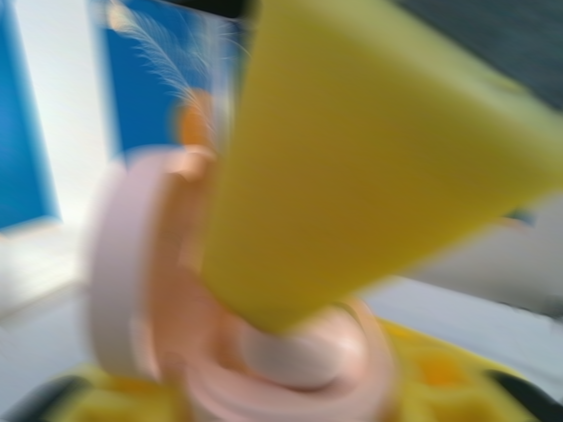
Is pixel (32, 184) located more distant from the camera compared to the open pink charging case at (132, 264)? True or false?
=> true
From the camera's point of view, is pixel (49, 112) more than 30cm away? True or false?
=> true
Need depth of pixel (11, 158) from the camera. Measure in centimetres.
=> 47.8cm
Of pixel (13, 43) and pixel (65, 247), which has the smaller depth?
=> pixel (13, 43)
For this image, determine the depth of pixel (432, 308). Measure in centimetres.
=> 55.9cm
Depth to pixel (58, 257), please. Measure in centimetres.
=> 56.3cm
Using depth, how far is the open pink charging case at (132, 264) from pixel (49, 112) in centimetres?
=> 59.0cm
